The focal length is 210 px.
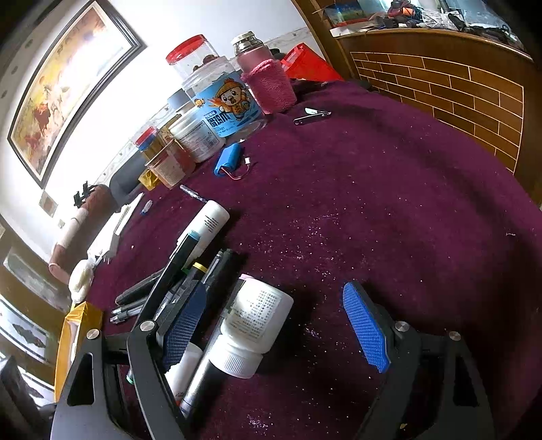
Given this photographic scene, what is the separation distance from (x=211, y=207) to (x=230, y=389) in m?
0.17

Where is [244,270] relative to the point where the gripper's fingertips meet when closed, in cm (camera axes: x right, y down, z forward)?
(-2.4, -0.3, 4.1)

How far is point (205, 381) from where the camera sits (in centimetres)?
10.9

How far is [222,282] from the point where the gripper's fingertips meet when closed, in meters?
0.06

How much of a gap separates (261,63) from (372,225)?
335 mm

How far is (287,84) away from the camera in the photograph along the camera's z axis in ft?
1.08

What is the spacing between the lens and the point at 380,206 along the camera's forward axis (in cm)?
14.2

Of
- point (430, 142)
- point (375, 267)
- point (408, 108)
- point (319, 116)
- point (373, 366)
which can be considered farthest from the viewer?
point (319, 116)

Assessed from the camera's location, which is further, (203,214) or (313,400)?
(203,214)

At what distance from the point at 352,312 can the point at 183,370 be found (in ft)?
0.39

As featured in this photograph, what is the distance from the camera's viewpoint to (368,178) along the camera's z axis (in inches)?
6.47

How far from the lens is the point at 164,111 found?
1293 mm

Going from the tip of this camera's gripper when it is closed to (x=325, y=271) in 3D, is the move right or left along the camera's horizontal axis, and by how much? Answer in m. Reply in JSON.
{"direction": "right", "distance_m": 0.035}

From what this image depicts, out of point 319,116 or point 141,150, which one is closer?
point 319,116

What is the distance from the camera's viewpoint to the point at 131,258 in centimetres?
31.2

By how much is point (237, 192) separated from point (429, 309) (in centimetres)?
23.0

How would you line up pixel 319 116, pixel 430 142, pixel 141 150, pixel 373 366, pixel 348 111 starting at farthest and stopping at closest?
1. pixel 141 150
2. pixel 319 116
3. pixel 348 111
4. pixel 430 142
5. pixel 373 366

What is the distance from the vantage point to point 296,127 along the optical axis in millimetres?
285

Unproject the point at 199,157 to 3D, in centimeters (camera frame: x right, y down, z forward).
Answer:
(-14.8, -14.6, 39.0)

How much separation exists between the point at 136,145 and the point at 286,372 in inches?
17.42

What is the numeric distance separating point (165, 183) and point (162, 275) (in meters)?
0.28

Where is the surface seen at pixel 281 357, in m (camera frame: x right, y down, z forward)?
(0.006, 0.079, 0.111)

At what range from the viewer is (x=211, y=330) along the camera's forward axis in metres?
0.15

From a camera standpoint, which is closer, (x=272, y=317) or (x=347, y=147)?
(x=272, y=317)

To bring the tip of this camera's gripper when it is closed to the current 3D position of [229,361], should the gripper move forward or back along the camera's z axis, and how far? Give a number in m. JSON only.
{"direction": "back", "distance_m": 0.032}

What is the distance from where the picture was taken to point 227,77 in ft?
0.91

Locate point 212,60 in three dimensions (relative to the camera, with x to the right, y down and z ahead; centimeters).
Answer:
(-10.4, -29.7, 26.4)
